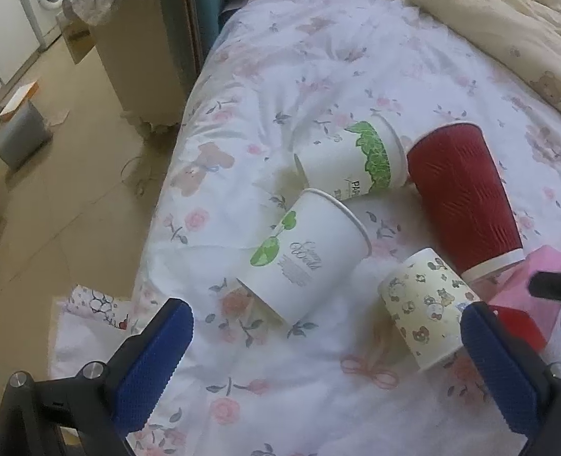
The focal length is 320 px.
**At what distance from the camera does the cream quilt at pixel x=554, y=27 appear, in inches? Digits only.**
16.0

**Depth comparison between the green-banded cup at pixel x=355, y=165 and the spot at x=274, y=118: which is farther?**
spot at x=274, y=118

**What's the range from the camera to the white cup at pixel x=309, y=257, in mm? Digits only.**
198

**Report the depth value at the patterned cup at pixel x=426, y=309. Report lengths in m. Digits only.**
0.180

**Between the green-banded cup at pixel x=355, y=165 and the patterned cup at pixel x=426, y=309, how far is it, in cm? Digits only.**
12.3

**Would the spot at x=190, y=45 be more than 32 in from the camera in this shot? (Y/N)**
N

